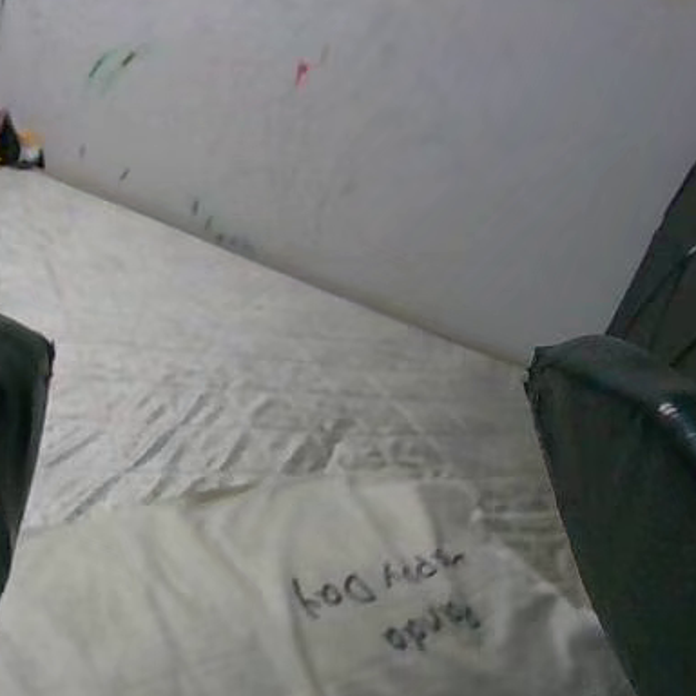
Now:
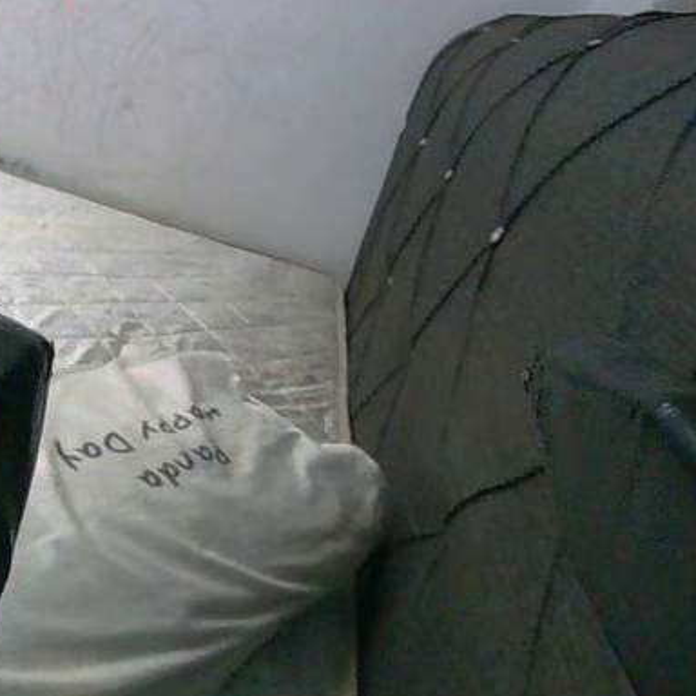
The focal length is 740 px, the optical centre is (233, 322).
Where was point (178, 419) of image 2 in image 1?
[422, 564]
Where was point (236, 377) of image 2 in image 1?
[478, 513]
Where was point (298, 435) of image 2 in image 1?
[555, 598]
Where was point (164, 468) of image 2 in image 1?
[409, 627]
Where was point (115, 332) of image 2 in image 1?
[327, 428]
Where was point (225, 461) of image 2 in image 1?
[475, 624]
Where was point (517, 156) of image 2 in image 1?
out of view
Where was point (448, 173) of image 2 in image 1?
out of view
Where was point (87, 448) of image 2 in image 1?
[326, 592]
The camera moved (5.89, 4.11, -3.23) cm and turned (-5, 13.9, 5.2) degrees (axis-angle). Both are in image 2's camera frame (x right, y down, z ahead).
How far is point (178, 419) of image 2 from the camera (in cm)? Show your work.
Match in image 1: (422, 564)
Lens distortion: small
Corrected for the turn = (422, 564) rotated by (5, -13.9, -5.2) degrees = (253, 478)
Disparity in x = 253 - 178 = 75 px
Pixels from centre = 253 - 233 = 20 px
Depth = (focal length * move right - pixels from centre * move ahead) / disparity = (740 * 5.89 - 20 * (-3.23)) / 75 = (4358.6 - (-64.6)) / 75 = 4423.2 / 75 = 59.0 cm
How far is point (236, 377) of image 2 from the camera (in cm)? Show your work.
Match in image 1: (478, 513)
Lens distortion: small
Corrected for the turn = (478, 513) rotated by (5, -13.9, -5.2) degrees = (300, 424)
Disparity in x = 300 - 236 = 64 px
Pixels from centre = 300 - 233 = 67 px
Depth = (focal length * move right - pixels from centre * move ahead) / disparity = (740 * 5.89 - 67 * (-3.23)) / 64 = (4358.6 - (-216.41)) / 64 = 4575.01 / 64 = 71.5 cm
